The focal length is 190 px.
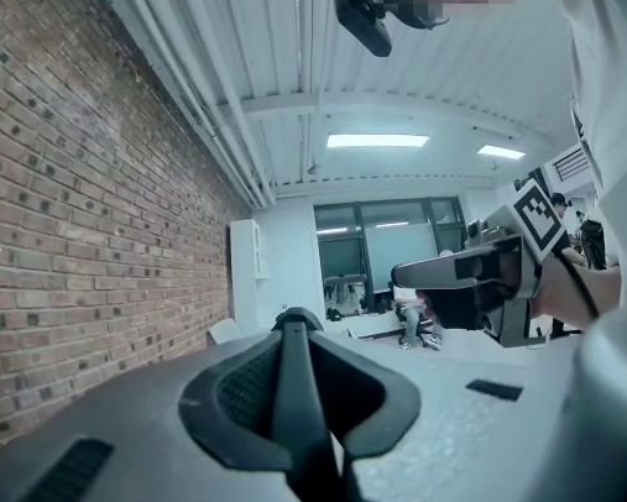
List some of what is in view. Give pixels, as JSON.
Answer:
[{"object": "umbrella", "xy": [296, 403]}]

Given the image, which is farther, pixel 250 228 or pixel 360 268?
pixel 360 268

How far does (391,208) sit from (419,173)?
90.4 centimetres

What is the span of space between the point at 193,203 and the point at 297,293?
7.276 feet

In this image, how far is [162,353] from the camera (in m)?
0.75

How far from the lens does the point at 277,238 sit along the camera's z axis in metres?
3.15

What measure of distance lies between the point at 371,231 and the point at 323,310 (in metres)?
1.79

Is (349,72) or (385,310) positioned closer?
(349,72)

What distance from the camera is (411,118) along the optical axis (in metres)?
1.87

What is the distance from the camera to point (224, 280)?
1.76m

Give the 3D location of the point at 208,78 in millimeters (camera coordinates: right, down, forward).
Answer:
(-825, -1437, 1028)

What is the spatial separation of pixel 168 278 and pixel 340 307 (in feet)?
9.89

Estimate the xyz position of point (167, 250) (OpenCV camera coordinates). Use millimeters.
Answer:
(-853, 7, 903)

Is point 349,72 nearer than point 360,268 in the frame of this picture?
Yes

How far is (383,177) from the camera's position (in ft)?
11.21

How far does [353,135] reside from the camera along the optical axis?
1652 millimetres

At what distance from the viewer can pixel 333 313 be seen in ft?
10.86

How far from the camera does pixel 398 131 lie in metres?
2.12
